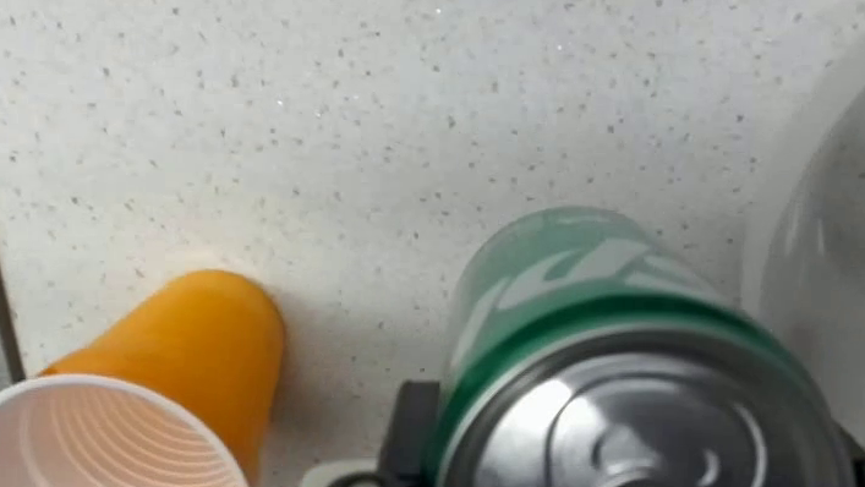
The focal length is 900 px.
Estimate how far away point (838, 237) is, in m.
0.34
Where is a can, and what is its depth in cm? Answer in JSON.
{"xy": [640, 453], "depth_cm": 12.3}
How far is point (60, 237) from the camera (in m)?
0.37
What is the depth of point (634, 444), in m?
0.12
